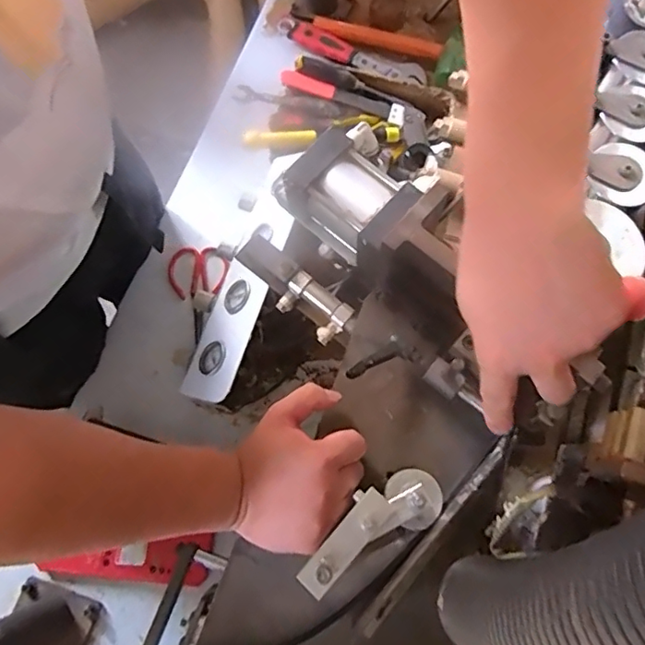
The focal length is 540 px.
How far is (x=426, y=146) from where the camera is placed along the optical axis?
88.0 centimetres

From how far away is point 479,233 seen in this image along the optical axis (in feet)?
1.008

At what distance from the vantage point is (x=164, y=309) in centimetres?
86.8

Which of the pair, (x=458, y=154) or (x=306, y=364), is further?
(x=306, y=364)

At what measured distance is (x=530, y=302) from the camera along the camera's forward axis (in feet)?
0.979

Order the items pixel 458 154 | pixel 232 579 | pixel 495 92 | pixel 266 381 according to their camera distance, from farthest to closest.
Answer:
pixel 266 381 > pixel 458 154 > pixel 232 579 > pixel 495 92

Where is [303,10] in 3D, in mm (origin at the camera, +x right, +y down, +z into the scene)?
(-37, -598, 1002)

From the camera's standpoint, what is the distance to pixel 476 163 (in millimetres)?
294

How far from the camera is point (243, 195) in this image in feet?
2.872

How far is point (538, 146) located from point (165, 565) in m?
0.733

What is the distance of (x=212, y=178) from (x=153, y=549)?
22.20 inches

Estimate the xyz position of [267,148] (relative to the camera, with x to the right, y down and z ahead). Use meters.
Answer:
(-0.088, -0.278, 0.844)

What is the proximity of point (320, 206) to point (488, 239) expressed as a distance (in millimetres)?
239

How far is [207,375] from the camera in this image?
2.294ft

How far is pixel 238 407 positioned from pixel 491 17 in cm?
64.0

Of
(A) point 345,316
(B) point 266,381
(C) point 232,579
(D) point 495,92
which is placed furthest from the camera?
(B) point 266,381

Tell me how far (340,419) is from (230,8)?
5.518 ft

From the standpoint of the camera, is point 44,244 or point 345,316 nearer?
point 44,244

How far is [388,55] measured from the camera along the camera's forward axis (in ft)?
3.174

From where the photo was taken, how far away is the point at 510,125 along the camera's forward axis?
270mm

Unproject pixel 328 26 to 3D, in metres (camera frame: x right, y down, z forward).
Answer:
(0.010, -0.562, 0.991)

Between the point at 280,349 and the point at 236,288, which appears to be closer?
the point at 236,288

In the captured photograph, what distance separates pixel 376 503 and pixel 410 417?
93 millimetres
